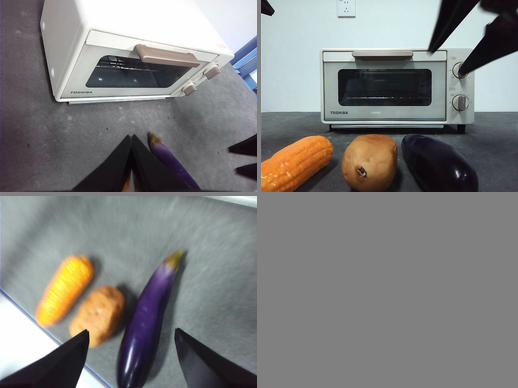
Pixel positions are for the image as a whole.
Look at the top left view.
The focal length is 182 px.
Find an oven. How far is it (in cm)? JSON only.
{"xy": [132, 52], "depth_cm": 28.5}
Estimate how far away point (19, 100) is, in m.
0.330
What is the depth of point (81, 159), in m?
0.327
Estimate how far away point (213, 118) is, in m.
0.624
